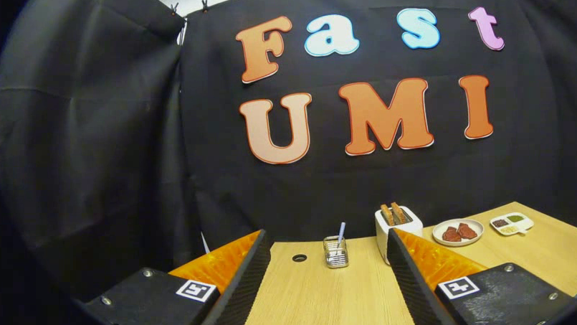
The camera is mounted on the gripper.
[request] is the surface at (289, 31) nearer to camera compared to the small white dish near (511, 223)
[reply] no
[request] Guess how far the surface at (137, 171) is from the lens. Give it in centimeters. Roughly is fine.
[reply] 78 cm
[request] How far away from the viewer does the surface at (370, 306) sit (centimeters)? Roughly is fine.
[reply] 48 cm
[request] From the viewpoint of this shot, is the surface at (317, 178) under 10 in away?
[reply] no
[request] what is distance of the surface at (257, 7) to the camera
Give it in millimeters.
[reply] 893 mm
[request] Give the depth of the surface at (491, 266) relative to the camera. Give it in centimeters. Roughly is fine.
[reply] 43 cm
